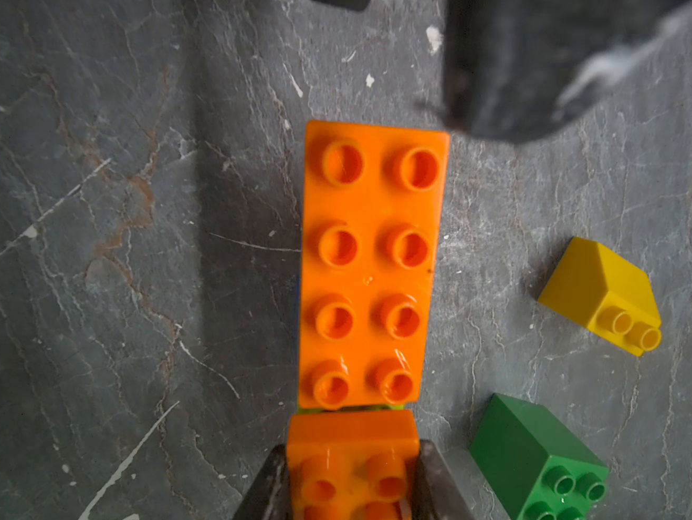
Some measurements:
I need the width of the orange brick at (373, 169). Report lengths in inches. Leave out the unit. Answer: 1.1
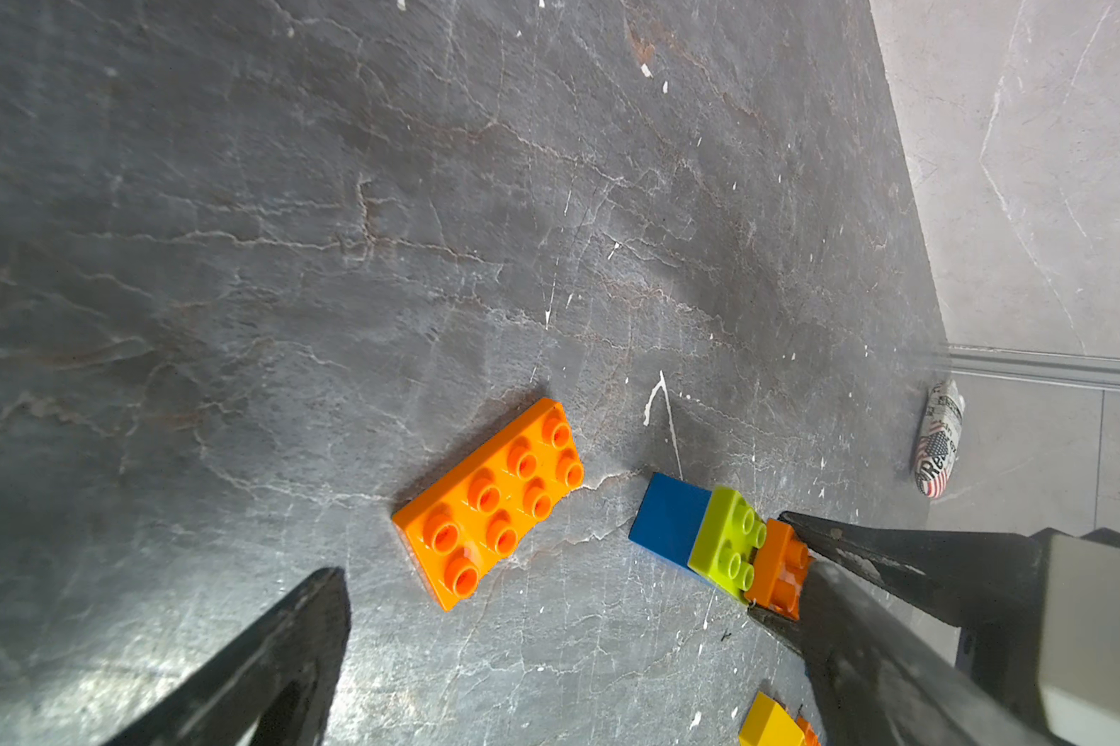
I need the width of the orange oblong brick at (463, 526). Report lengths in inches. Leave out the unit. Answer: 1.3
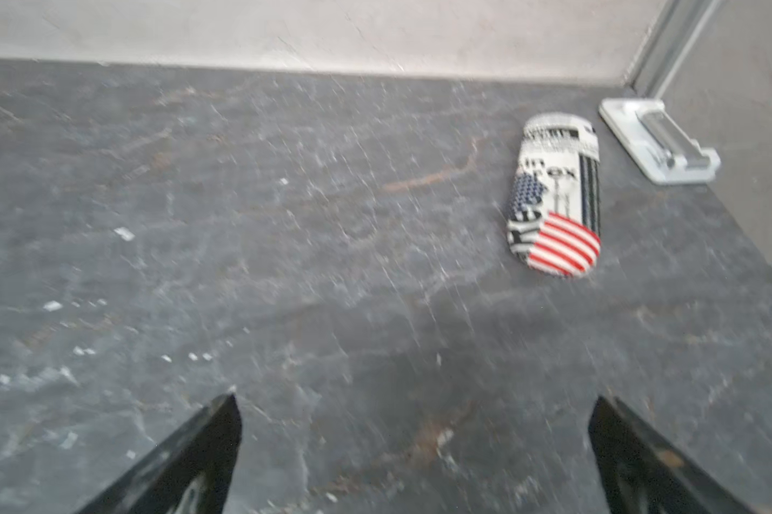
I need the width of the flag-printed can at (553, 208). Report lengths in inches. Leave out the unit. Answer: 2.3
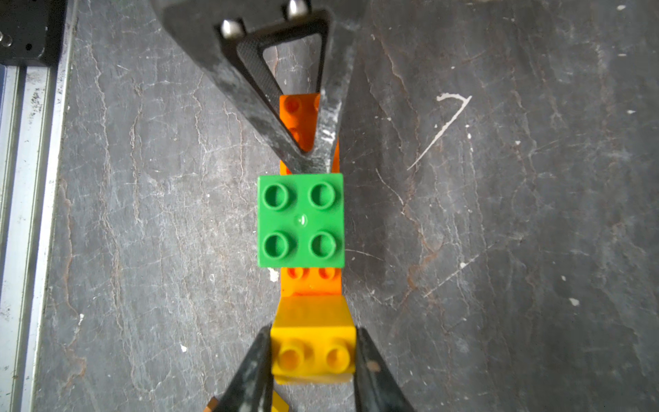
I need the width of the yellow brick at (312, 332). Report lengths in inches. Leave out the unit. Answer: 1.2
